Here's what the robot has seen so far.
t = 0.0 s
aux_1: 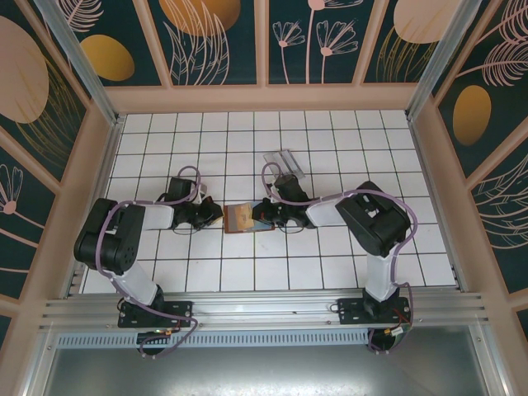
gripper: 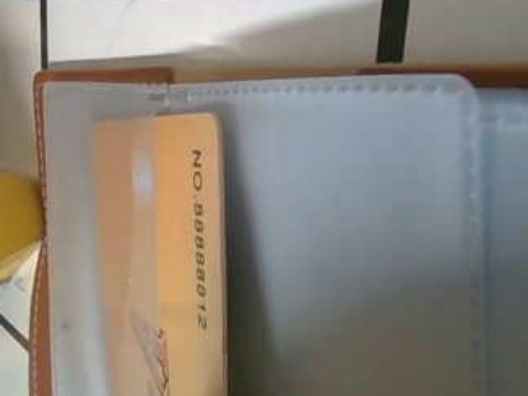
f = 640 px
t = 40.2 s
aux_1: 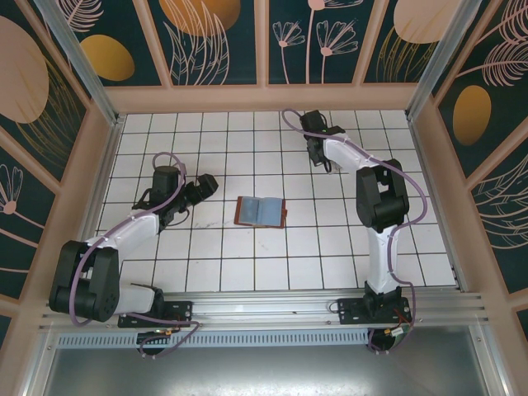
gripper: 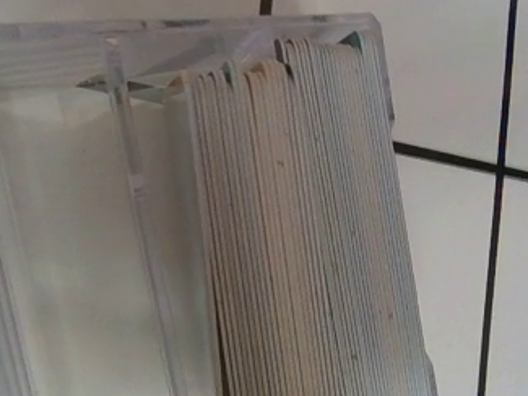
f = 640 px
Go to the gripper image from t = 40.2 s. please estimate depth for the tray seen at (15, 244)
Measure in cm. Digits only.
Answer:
14
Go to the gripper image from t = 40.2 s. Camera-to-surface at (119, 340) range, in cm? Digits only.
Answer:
15
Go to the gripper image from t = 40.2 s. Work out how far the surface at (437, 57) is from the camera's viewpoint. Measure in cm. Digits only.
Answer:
21
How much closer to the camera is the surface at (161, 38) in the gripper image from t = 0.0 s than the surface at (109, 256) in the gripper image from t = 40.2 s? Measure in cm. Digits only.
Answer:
3
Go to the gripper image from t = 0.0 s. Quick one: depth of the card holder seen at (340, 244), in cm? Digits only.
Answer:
8
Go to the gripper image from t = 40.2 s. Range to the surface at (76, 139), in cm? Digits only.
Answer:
14
